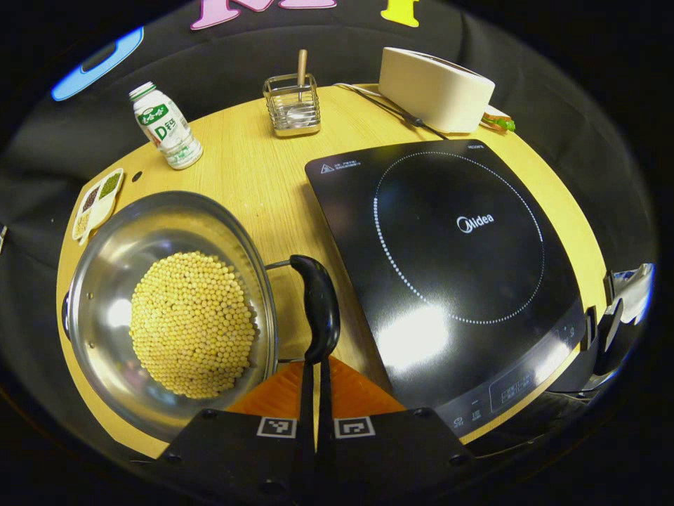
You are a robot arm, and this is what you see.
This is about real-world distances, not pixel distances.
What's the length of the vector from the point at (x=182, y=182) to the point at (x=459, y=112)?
18.3in
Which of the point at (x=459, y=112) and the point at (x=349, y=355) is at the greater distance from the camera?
the point at (x=459, y=112)
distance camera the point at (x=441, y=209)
7.4in
